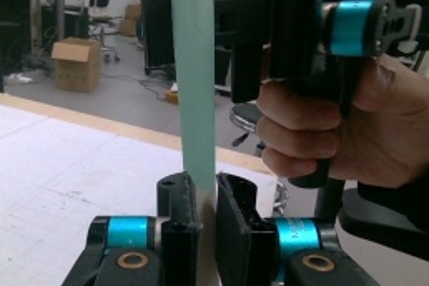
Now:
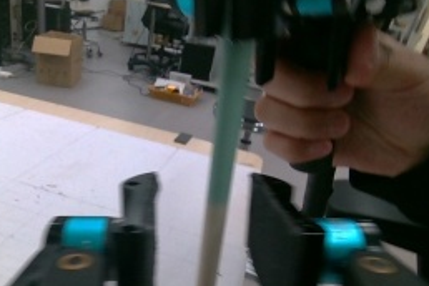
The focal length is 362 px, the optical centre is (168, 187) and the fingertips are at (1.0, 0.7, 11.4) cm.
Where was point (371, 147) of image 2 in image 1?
[375, 162]
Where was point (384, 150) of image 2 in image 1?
[388, 165]
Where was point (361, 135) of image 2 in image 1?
[367, 152]
